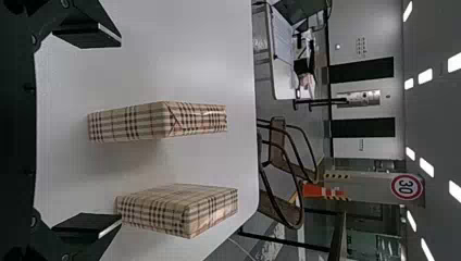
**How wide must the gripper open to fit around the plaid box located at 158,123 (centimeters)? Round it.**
3 cm.

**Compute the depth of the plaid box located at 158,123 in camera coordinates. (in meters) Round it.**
0.19 m.

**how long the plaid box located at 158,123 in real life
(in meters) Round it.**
0.14 m.

